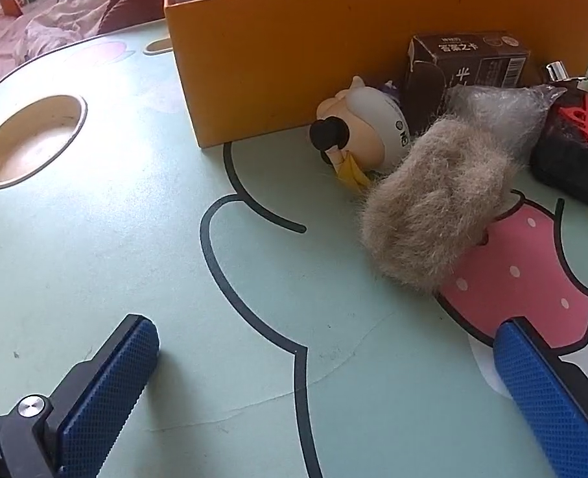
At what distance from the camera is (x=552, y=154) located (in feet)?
0.433

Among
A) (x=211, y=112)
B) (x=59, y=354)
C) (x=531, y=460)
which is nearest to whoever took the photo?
(x=531, y=460)

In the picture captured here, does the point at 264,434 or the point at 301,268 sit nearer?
the point at 264,434

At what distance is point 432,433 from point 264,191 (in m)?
0.103

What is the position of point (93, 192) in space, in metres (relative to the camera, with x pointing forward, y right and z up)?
(0.157, -0.088, 0.018)

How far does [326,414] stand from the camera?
0.341ft

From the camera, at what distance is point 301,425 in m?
0.103

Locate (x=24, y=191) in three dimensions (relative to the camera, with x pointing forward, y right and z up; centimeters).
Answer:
(16.2, -13.3, 2.0)

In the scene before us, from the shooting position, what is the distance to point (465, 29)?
0.471 feet

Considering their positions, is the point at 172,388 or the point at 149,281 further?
the point at 149,281

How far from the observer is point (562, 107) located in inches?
5.25

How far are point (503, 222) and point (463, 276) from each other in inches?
1.22

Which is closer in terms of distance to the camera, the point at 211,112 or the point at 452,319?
the point at 452,319

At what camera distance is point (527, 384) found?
0.085m

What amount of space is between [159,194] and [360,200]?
0.080m

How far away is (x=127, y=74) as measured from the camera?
214 millimetres

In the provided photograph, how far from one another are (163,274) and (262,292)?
36 mm

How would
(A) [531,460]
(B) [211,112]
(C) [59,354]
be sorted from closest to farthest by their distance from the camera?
(A) [531,460]
(C) [59,354]
(B) [211,112]

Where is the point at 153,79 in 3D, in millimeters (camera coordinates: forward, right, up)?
(206, -83, 90)

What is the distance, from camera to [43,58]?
9.82 inches

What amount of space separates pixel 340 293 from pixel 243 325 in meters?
0.032

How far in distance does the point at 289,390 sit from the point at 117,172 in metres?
0.118

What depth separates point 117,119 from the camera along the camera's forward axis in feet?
0.613
